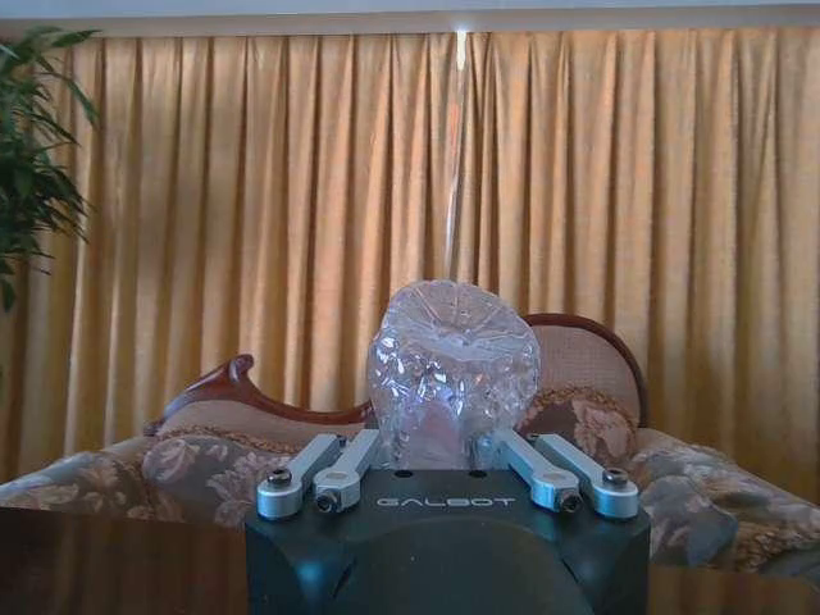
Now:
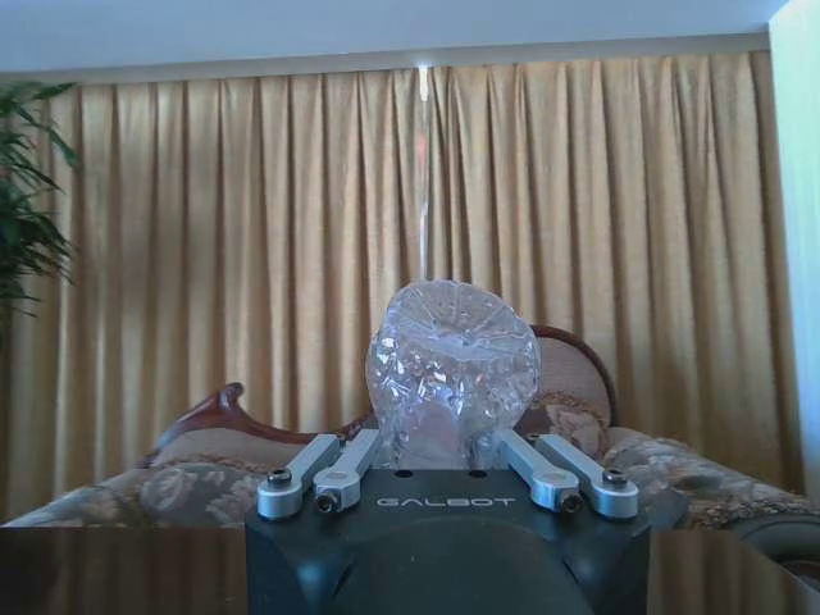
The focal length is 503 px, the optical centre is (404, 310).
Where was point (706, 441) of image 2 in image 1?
[738, 448]
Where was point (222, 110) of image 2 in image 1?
[248, 70]
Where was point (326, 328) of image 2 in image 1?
[343, 304]
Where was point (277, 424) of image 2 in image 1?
[287, 400]
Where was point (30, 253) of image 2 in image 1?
[45, 208]
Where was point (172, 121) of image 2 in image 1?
[196, 78]
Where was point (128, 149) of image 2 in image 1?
[150, 106]
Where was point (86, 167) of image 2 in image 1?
[107, 123]
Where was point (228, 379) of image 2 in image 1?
[241, 350]
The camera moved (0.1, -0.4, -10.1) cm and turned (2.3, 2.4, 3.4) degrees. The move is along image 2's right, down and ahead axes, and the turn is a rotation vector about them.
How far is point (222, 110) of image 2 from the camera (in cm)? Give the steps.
Match in image 1: (248, 70)
Lens distortion: small
Corrected for the turn = (248, 70) rotated by (-2.3, -2.4, -3.4) degrees = (214, 101)
Disparity in y = 101 - 110 = -9 px, too small to triangulate
Depth ≈ 245.0 cm
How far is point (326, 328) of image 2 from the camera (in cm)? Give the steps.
Match in image 1: (343, 304)
Lens distortion: small
Corrected for the turn = (343, 304) rotated by (-2.3, -2.4, -3.4) degrees = (322, 328)
Disparity in x = 322 - 326 = -4 px, too small to triangulate
Depth ≈ 234.5 cm
